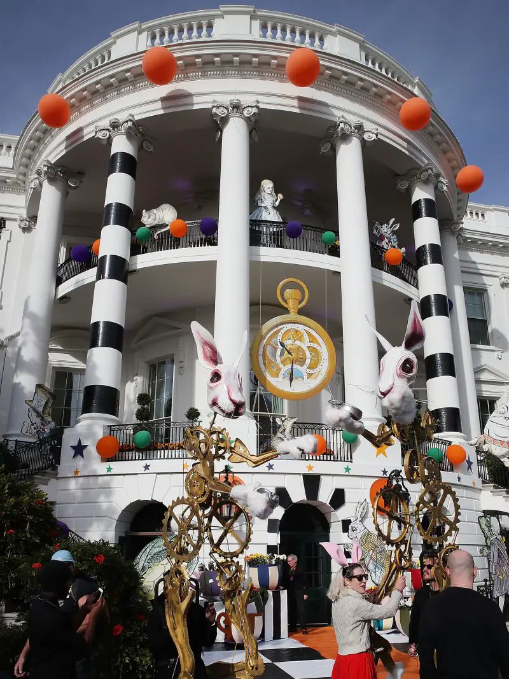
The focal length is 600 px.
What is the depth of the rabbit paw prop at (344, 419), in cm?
547.7
